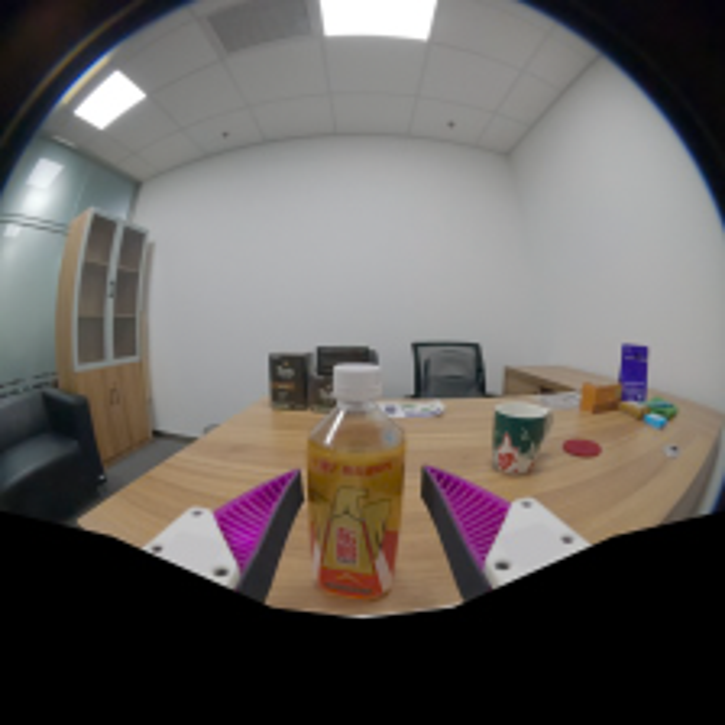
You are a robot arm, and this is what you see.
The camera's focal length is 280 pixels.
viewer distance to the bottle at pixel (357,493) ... 5.4 inches
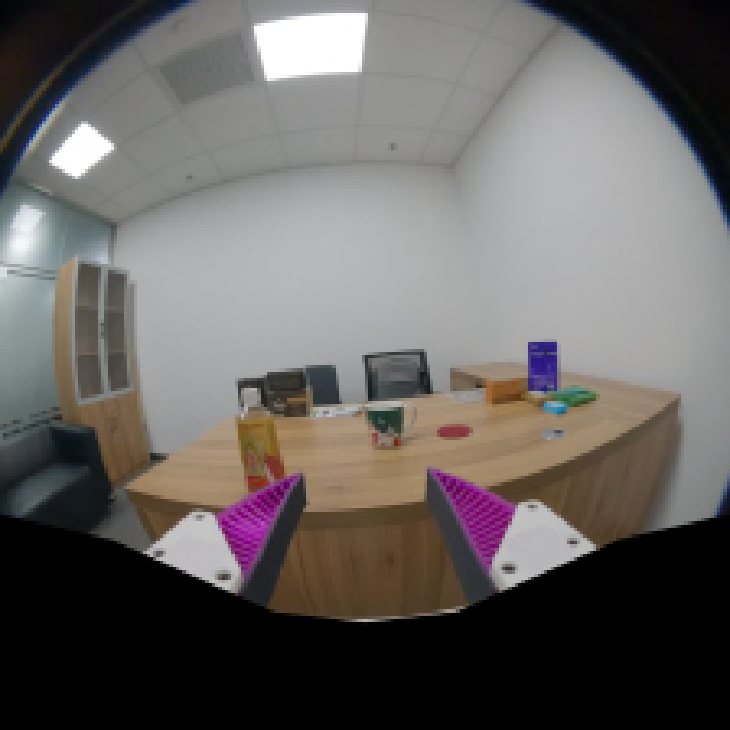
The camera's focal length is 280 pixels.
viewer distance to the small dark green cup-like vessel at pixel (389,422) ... 24.5 inches
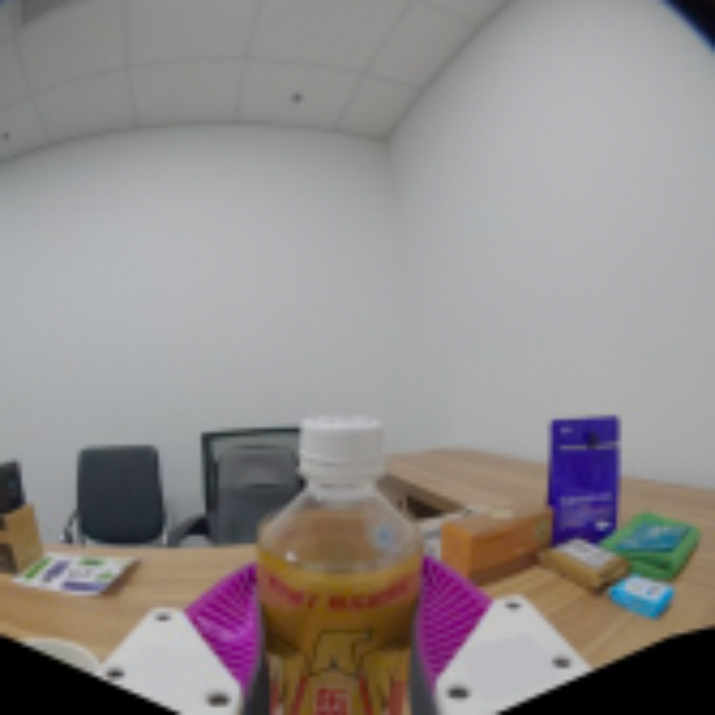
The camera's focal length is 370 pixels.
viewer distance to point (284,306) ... 68.2 inches
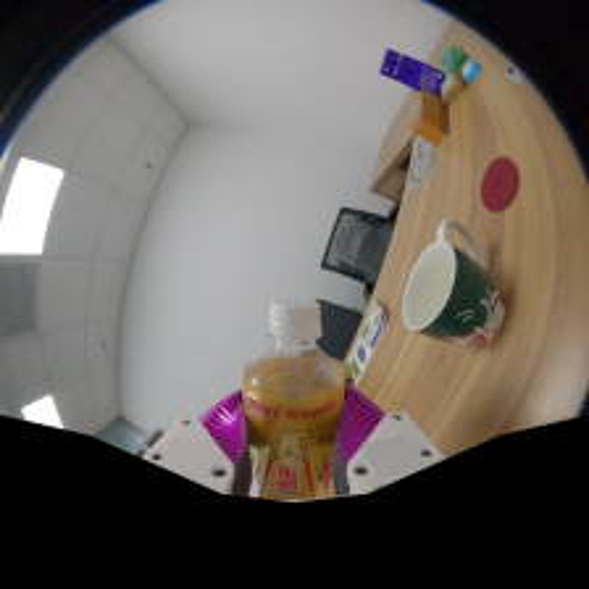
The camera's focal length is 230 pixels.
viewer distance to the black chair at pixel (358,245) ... 48.4 inches
